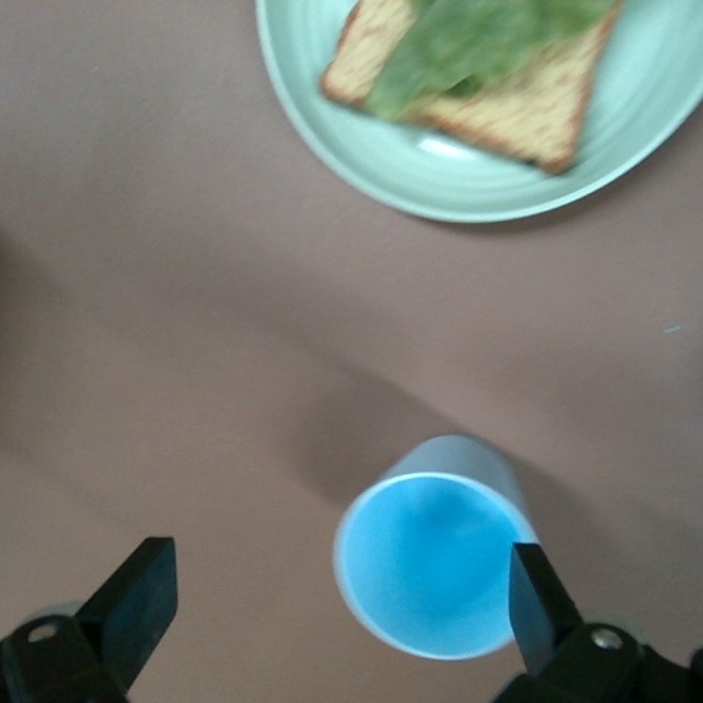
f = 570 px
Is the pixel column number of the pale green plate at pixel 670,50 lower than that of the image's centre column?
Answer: no
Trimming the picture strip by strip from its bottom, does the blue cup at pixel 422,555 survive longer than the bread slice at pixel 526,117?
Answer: no
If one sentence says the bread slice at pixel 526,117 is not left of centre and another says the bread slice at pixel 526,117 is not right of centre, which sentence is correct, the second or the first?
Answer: the first
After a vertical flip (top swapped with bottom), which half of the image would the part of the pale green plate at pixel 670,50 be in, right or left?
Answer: right
